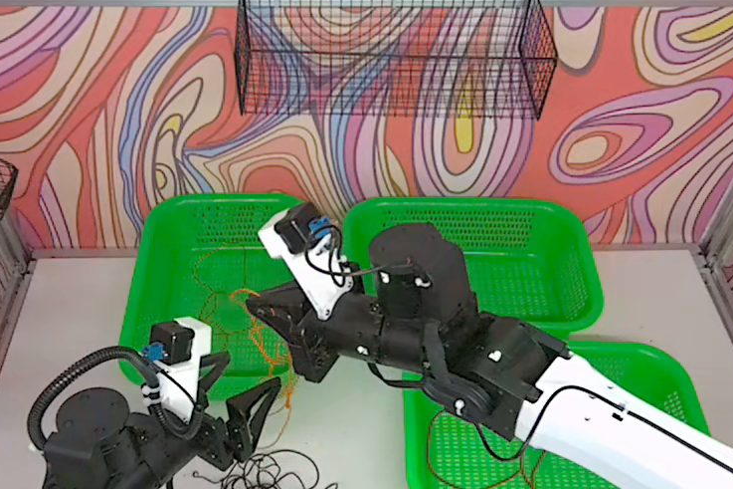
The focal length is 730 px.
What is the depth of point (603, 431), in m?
0.50
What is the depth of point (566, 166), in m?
1.17
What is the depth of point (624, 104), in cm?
109.0
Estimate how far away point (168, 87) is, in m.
1.06
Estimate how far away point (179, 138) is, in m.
1.12
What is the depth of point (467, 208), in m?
1.19
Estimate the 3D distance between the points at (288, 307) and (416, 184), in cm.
61.8
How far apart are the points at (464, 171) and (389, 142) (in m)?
0.14
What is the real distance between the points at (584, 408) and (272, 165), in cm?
77.1
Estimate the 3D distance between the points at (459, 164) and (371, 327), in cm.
64.1
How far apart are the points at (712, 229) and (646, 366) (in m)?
0.44
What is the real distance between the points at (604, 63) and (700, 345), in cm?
45.1
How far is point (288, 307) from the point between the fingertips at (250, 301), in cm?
7.4
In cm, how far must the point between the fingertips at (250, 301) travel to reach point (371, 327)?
14.9
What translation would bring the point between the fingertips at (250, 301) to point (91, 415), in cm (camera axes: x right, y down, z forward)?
-11.2, 9.4, -11.9
